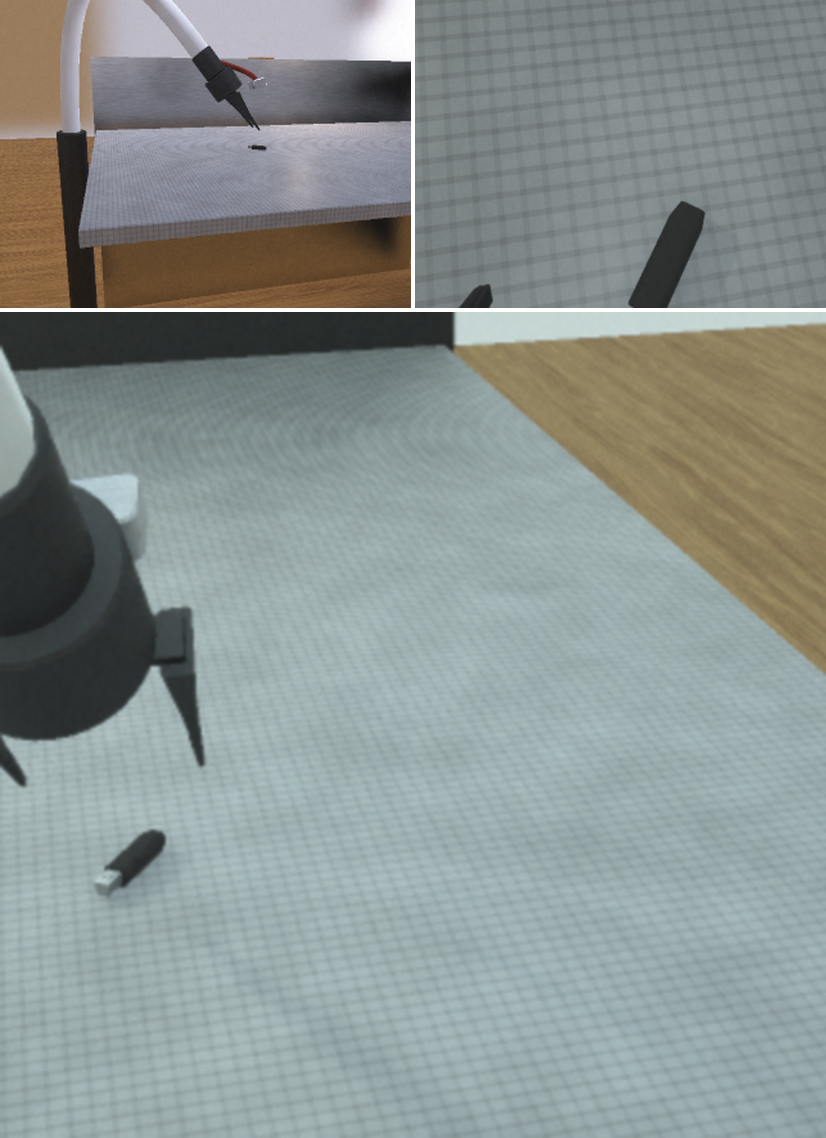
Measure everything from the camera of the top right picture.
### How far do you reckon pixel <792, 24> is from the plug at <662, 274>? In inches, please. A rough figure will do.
Just about 5 inches.

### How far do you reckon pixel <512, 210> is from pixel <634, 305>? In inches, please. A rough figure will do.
Just about 2 inches.

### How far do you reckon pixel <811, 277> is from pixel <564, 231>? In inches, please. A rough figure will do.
Just about 4 inches.

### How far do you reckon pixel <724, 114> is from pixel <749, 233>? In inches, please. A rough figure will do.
Just about 2 inches.

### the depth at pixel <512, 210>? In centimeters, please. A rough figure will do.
17 centimeters or so.

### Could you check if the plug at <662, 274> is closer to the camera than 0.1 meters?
No

